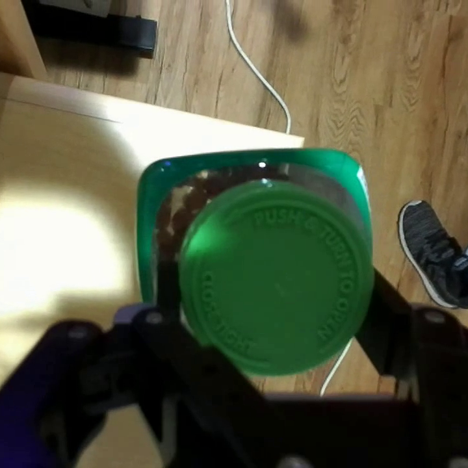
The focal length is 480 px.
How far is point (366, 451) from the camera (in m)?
0.08
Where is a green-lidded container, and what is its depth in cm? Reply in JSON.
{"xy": [255, 215], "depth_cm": 13.7}
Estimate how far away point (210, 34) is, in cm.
125.1
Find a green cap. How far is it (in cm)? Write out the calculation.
Location: (275, 262)
Edge pixels: (192, 223), (355, 332)
Size in pixels = √((355 - 192)² + (332 - 223)²) = 196 px
True size ≈ 5.8 cm
Depth = focal length × true size / size in pixels = 480 × 5.8 / 196 = 14.2 cm
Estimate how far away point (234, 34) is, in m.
1.26
